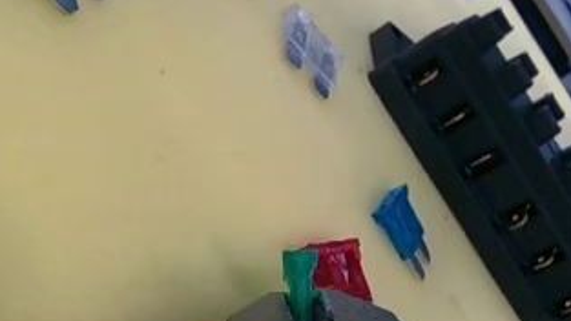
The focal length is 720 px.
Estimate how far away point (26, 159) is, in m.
0.099
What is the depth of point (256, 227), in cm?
13.4
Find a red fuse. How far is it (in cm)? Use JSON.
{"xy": [340, 265], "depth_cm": 13.6}
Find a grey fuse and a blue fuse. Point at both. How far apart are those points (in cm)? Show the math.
Grey fuse: at (309, 42), depth ≈ 20.0 cm
Blue fuse: at (398, 221), depth ≈ 17.8 cm
Gap across the image ≈ 5.5 cm
Depth gap = 20.0 - 17.8 = 2.2 cm
Total distance = √(gap across the image² + depth gap²) = √(5.5² + 2.2²) = 5.9 cm
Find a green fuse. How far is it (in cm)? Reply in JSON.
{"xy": [294, 285], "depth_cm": 10.8}
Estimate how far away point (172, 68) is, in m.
0.137
